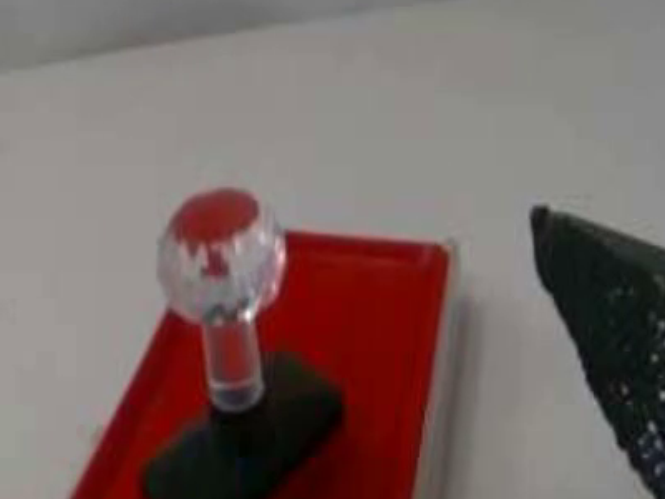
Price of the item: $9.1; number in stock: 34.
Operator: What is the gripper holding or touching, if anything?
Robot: Nothing that can be seen
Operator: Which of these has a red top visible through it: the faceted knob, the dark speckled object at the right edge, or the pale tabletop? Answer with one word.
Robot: Knob
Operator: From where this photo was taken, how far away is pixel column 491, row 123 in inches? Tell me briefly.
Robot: Looks like 14.7 inches.
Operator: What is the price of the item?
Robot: The price of the item is $9.1.
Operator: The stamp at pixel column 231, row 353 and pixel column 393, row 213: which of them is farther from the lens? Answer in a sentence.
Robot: Pixel column 393, row 213 is farther.
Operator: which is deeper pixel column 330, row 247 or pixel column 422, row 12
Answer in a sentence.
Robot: My answer is pixel column 422, row 12.
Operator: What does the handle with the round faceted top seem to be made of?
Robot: It seems to be made of clear plastic or glass.
